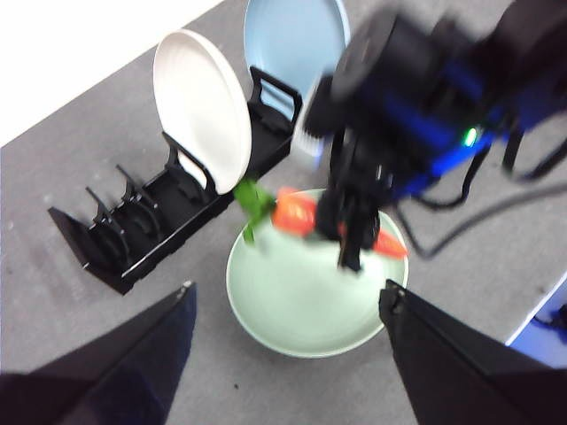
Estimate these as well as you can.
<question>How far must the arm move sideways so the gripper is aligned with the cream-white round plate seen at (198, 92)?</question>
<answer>It's 11.8 cm to the left.</answer>
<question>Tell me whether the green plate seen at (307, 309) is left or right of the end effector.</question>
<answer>Confirmed: right.</answer>
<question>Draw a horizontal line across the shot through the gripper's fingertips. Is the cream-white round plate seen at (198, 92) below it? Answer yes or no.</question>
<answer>No.</answer>
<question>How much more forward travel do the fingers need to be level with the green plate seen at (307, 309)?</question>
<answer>Around 26.1 cm forward.</answer>
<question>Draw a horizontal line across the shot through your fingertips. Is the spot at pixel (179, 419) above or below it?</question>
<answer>In the shot, the spot at pixel (179, 419) is below the fingertips.</answer>
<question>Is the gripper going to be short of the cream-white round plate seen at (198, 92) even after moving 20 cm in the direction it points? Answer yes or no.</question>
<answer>yes</answer>
